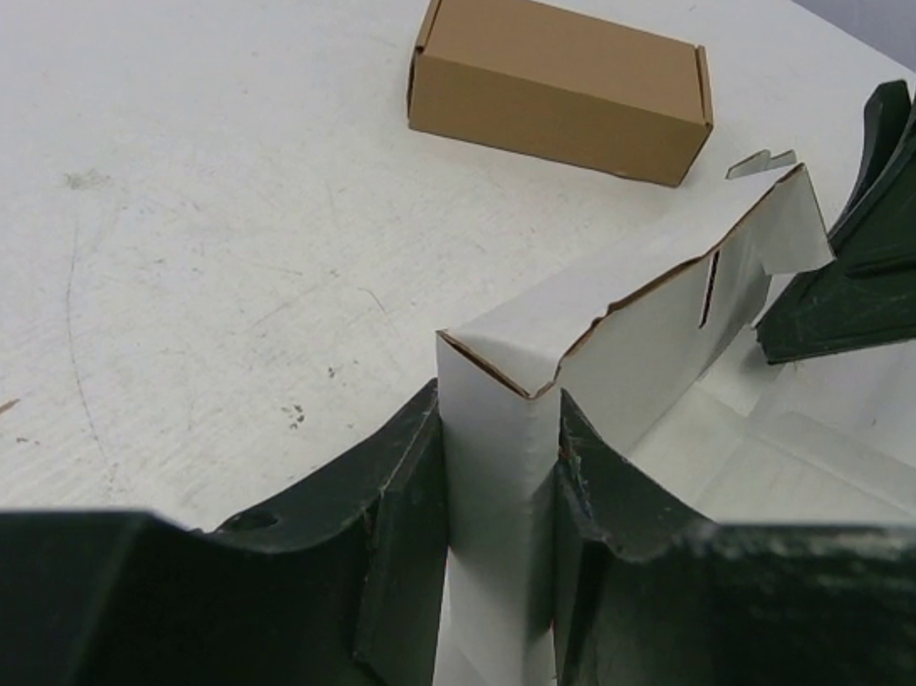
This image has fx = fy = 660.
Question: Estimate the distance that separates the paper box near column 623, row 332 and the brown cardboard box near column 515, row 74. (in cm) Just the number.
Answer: 25

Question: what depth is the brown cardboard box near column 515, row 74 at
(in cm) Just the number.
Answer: 38

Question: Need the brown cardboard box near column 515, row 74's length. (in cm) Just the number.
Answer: 18

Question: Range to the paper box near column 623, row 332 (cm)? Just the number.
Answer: 17

